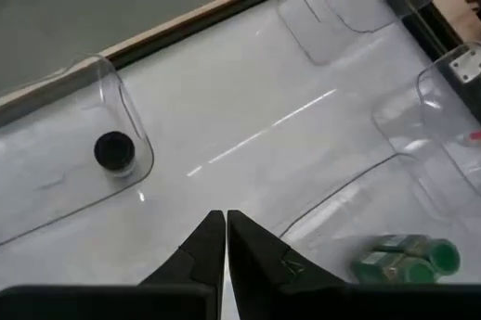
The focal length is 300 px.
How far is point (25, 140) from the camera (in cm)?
42.2
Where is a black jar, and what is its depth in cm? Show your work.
Location: (114, 153)
Endpoints: (114, 131), (114, 176)
Span in the image = 176 - 131 = 45 px
Physical span: about 5.1 cm
Depth = focal length * physical span / span in the image = 300 * 5.1 / 45 = 34.0 cm
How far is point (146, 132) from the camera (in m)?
0.456
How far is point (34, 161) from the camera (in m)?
0.419
